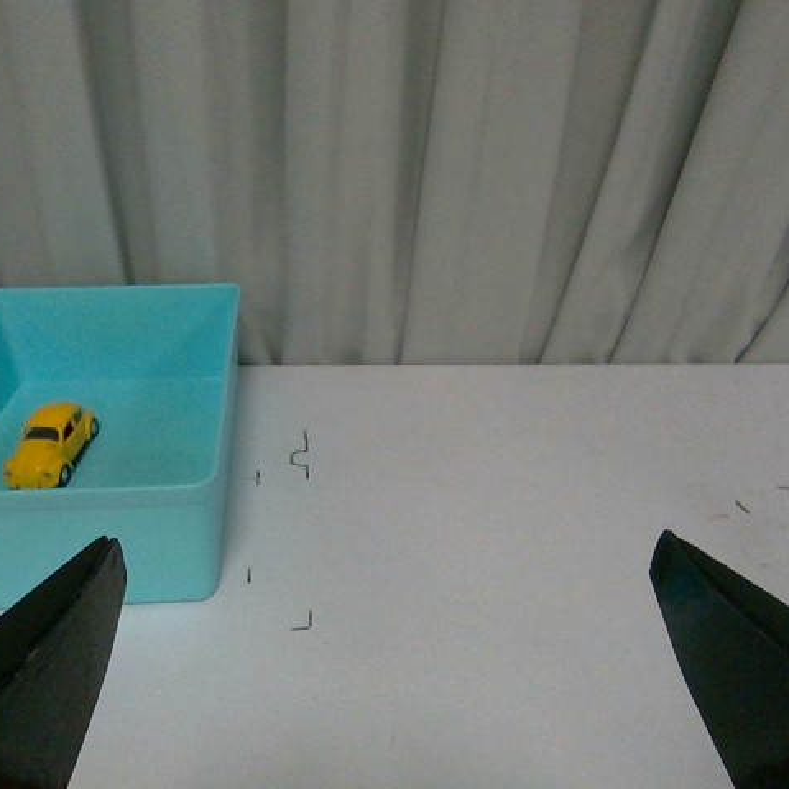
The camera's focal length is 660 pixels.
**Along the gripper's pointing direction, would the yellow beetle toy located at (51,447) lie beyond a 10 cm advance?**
yes

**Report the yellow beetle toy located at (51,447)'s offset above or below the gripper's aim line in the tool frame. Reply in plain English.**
In the gripper's own frame, the vertical correction needed to align with the yellow beetle toy located at (51,447) is 20.3 cm down.

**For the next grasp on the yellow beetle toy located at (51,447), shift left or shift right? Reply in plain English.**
Measured against the claw, the yellow beetle toy located at (51,447) lies left.

